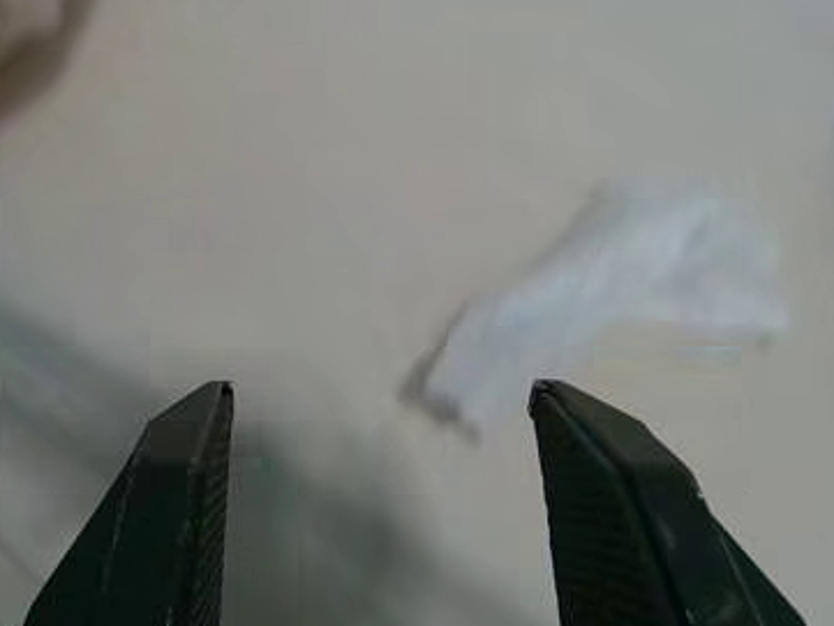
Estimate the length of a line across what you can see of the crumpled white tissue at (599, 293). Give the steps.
Real size ≈ 9.6 cm
Edges: (426, 353), (762, 237)
Size in the image = √((762 - 426)² + (353 - 237)²) = 355 px
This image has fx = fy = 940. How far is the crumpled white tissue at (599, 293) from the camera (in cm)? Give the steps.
Distance = focal length · real size / size in the image = 940 · 9.6 / 355 = 25.4 cm
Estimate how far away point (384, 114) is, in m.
0.281
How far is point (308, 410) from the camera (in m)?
0.246
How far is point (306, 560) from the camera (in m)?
0.255
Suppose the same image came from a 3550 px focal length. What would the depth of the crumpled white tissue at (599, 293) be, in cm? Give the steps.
Distance = focal length · real size / size in the image = 3550 · 9.6 / 355 = 96.0 cm
